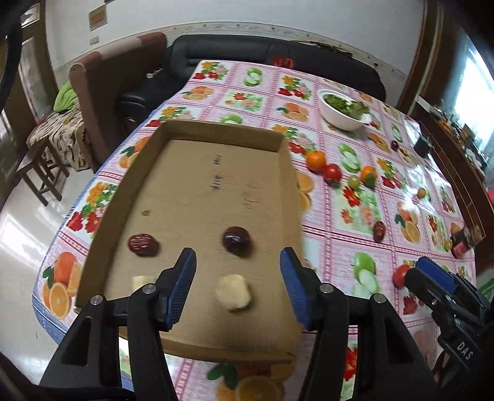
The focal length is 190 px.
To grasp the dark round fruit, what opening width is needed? The estimated width of the dark round fruit is 3.0 cm.
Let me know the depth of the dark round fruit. The distance between the lens and the dark round fruit is 18.3 cm.
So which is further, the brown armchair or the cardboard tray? Between the brown armchair and the cardboard tray, the greater distance from the camera belongs to the brown armchair.
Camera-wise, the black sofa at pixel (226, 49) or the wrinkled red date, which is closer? Checking the black sofa against the wrinkled red date, the one with less depth is the wrinkled red date.
